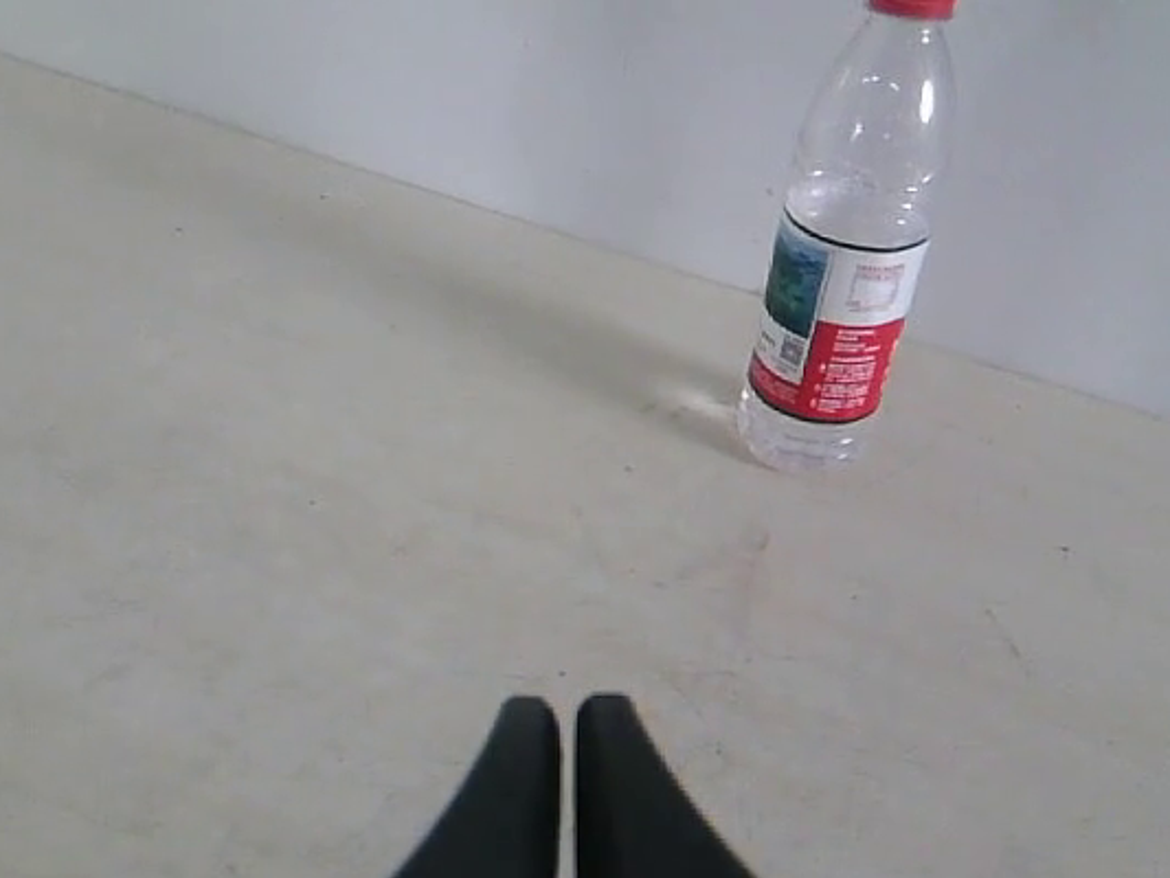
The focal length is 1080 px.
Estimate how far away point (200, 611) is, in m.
0.423
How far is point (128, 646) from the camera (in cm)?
40.7
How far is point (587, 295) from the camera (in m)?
0.636
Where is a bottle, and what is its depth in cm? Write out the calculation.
Position in the image: (874, 143)
Edge pixels: (781, 215), (927, 247)
Span in the image = sqrt((927 - 781)**2 + (247 - 215)**2) = 149 px
True span ~ 6.1 cm
Depth = focal length * true span / span in the image = 1080 * 6.1 / 149 = 44.2 cm
